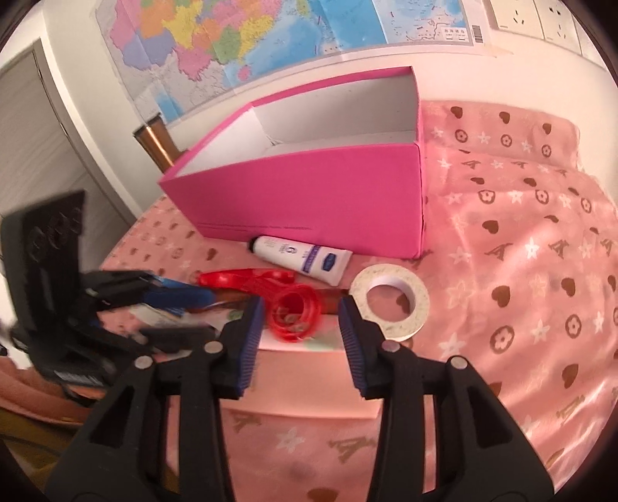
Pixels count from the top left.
Let me know the depth of the open pink box at [309, 197]. I need it in inches. Number only. Answer: 6.9
Point [351, 292] and the white tape roll at [390, 304]: distance (inches)? Number only. Answer: 1.4
Find the depth of the white tape roll at [390, 304]. I need it in inches. Number only. Answer: 6.4
Tell me how far into the scene point [351, 292] sits, measured from the camera. I need it in inches. Number only. Answer: 6.1
